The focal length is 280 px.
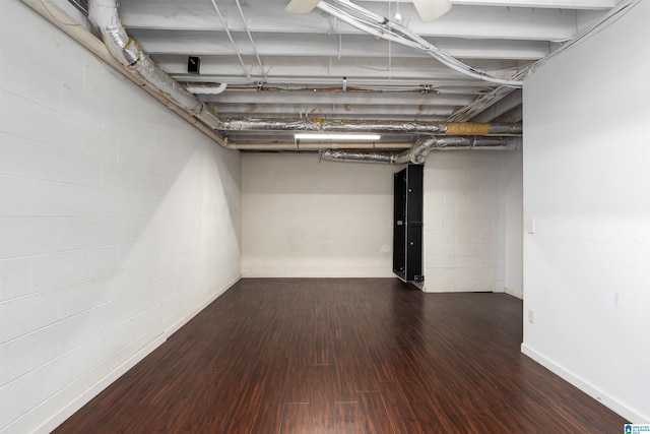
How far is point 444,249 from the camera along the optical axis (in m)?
4.75

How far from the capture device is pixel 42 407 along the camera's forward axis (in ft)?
5.20

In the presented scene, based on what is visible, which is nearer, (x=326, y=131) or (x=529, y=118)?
(x=529, y=118)

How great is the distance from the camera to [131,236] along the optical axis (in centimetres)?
236

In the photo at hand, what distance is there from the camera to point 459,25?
6.91ft

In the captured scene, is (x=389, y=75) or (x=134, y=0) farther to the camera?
(x=389, y=75)

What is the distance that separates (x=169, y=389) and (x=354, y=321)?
2016mm

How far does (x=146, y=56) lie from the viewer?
2146 mm

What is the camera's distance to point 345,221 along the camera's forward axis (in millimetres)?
5793

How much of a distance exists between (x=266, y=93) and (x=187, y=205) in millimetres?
1625

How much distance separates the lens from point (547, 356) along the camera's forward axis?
7.91 feet

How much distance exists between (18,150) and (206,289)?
2.86m

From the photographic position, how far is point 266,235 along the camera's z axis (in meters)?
5.78

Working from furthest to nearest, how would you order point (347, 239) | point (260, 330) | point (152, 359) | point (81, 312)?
point (347, 239) → point (260, 330) → point (152, 359) → point (81, 312)

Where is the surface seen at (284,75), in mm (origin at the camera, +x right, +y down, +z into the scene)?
(-385, -1355, 2719)

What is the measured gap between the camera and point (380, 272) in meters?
5.80

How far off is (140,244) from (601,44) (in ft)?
12.7

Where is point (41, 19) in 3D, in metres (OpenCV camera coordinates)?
(-1.59, -1.10, 1.59)

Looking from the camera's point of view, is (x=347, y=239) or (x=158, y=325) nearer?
(x=158, y=325)

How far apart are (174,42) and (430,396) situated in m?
3.38

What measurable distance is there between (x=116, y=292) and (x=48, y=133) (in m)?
1.19

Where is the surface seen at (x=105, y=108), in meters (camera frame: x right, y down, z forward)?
(-1.60, -0.79, 2.06)

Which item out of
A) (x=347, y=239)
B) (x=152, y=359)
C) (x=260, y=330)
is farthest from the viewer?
(x=347, y=239)
